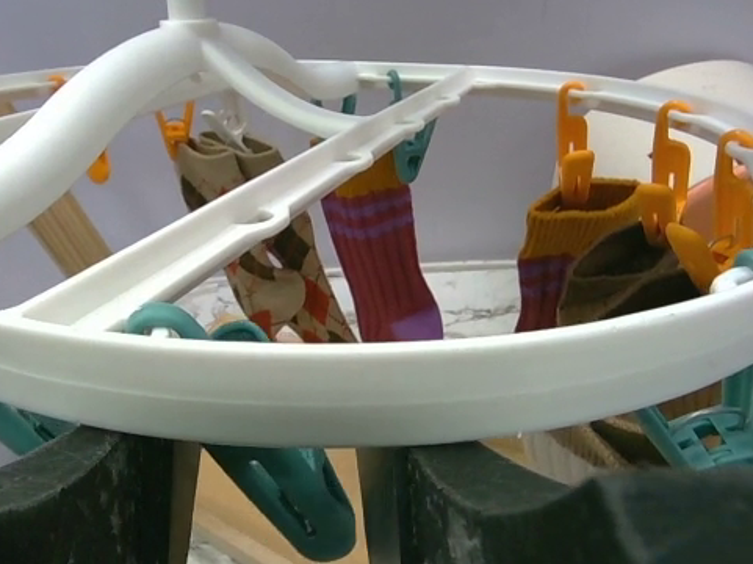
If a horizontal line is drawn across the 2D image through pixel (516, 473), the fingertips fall above it.
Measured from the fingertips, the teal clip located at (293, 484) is 3.9 centimeters away.
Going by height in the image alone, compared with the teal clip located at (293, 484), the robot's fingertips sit higher.
